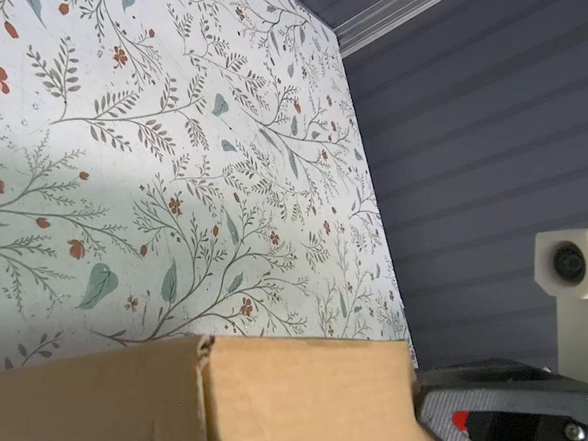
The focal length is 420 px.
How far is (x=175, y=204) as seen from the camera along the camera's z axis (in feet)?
1.05

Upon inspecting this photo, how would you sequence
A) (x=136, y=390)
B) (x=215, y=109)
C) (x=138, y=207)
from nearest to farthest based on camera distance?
(x=136, y=390) → (x=138, y=207) → (x=215, y=109)

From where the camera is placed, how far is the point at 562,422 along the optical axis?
0.21m

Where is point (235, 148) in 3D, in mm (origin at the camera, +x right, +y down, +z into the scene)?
(-61, -65, 417)

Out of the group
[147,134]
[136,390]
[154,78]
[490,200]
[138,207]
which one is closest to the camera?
[136,390]

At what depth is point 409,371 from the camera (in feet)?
0.69

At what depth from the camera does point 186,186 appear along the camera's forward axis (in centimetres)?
34.0

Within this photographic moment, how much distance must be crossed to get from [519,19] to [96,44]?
66.7cm

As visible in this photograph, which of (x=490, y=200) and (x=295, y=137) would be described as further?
(x=490, y=200)

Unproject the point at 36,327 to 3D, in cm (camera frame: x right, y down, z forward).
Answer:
(-13.8, 5.4, 20.1)

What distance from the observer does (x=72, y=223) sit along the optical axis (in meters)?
0.24

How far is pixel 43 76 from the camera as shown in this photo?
247 mm

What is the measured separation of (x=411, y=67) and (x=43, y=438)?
799 millimetres

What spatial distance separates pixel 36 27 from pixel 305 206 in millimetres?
332

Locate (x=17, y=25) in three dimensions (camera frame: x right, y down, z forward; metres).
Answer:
(-0.171, -0.113, 0.240)

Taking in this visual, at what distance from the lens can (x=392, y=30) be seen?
0.83 metres

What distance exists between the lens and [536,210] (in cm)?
71.5

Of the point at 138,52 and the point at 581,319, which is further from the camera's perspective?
the point at 138,52

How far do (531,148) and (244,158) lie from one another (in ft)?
1.62

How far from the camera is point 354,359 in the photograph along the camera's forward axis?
0.541ft

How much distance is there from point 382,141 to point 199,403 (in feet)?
2.52

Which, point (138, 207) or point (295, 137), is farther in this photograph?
point (295, 137)

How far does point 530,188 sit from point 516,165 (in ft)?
0.13
